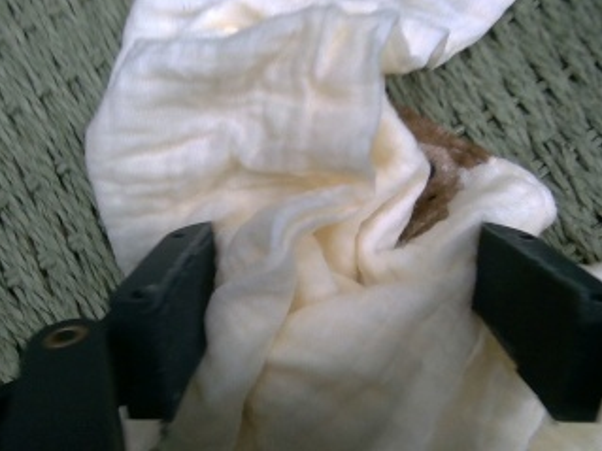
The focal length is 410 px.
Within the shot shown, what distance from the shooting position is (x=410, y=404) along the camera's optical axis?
0.09 m

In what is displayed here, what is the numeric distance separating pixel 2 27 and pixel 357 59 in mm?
131

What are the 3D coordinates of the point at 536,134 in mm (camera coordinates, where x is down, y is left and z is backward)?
(-28, -72, -123)

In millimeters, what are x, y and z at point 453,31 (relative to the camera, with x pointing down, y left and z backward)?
(-58, -45, -120)

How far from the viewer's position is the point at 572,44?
0.12 m

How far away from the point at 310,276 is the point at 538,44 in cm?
10.5

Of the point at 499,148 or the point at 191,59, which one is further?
the point at 499,148

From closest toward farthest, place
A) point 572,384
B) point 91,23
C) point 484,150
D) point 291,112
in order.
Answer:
1. point 572,384
2. point 291,112
3. point 484,150
4. point 91,23

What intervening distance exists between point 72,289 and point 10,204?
0.116 ft

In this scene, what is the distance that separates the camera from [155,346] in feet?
0.22

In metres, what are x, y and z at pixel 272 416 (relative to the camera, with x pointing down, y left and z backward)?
(0.039, 0.006, -0.084)

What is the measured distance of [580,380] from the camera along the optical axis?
0.212 feet

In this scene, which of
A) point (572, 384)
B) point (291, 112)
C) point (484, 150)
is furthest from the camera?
point (484, 150)

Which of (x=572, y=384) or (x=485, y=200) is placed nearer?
(x=572, y=384)

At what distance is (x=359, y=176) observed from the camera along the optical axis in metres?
0.09

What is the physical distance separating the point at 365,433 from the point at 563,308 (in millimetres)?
45

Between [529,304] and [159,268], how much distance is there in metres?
0.07

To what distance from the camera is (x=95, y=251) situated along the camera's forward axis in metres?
0.13

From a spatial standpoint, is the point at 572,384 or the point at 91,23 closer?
the point at 572,384

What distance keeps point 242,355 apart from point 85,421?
3.7 cm

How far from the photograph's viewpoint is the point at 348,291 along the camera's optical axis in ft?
0.29

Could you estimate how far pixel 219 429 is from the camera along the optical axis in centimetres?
8.5

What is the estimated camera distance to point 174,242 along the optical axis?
0.281 feet
